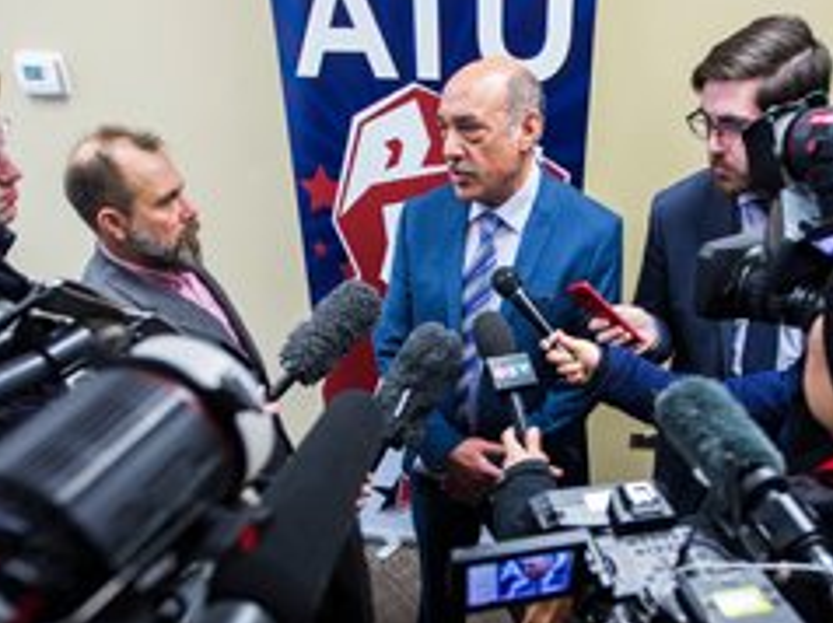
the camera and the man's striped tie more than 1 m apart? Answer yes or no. yes
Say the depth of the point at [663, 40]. about 2.23 m
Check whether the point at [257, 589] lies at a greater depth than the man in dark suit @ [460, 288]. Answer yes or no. no
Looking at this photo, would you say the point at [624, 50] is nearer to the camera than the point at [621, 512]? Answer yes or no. no
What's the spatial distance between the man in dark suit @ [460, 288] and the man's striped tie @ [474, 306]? about 0.05 m
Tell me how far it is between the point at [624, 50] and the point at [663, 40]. about 0.10 m
